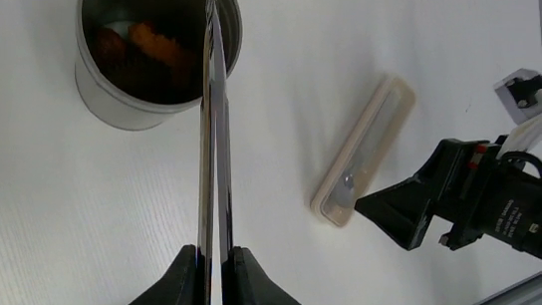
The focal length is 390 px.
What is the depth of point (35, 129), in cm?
35.5
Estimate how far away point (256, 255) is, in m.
0.45
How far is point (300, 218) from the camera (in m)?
0.47
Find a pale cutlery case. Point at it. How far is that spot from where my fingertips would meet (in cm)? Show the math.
Where the fingertips would meet: at (219, 254), depth ≈ 14.9 cm
Pale cutlery case: at (363, 151), depth ≈ 47.5 cm
Ahead = object depth − fingertip depth = 47.5 − 14.9 = 32.6 cm
Right of the fingertips ≈ 17.1 cm
Down from the fingertips ≈ -8.4 cm
Total distance = √(ahead² + right² + down²) = √(32.6² + 17.1² + (-8.4)²) = 37.8 cm
